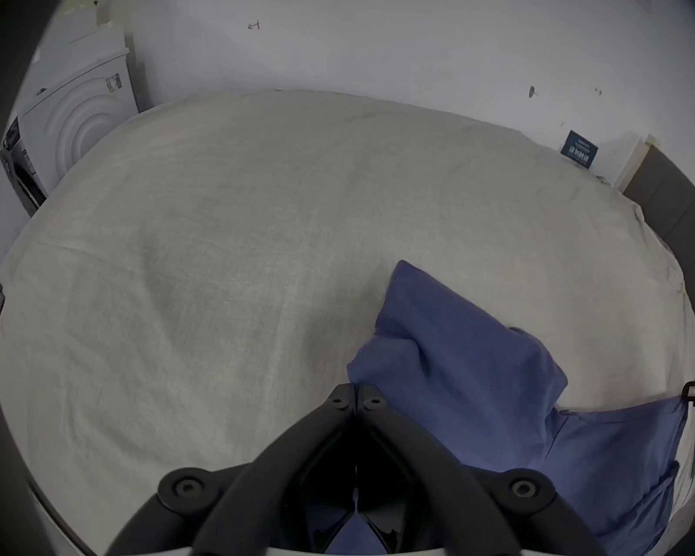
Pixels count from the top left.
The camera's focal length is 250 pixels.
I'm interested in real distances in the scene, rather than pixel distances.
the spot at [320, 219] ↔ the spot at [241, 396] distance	19.2 cm
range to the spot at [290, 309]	20.4 cm
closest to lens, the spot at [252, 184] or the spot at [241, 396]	the spot at [241, 396]
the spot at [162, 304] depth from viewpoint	19.4 cm
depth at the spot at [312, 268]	22.8 cm
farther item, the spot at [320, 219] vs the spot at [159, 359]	the spot at [320, 219]
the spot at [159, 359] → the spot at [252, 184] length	23.7 cm
